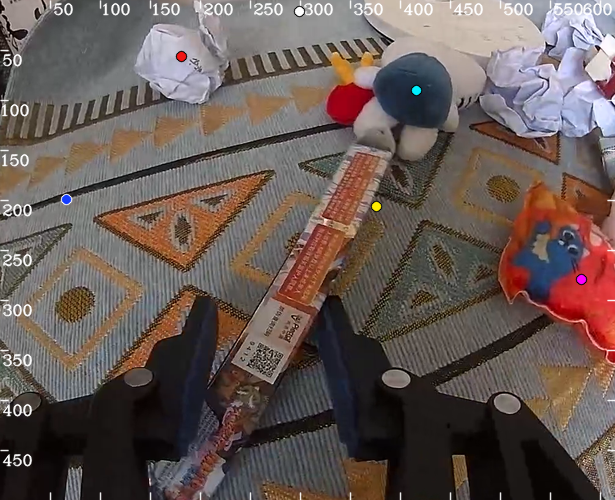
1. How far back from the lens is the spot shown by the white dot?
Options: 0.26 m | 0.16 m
0.26 m
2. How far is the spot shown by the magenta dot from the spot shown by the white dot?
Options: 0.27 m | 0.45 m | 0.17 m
0.27 m
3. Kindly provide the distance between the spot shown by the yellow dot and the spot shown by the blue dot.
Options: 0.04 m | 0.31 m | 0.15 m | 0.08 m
0.15 m
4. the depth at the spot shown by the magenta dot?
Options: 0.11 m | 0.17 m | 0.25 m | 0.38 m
0.11 m
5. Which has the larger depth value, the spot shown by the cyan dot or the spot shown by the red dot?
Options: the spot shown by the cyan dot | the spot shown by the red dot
the spot shown by the red dot
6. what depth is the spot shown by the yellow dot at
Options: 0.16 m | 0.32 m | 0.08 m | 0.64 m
0.16 m
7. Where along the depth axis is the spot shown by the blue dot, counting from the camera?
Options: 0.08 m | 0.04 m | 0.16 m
0.16 m
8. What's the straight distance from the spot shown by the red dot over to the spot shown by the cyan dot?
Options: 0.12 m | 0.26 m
0.12 m
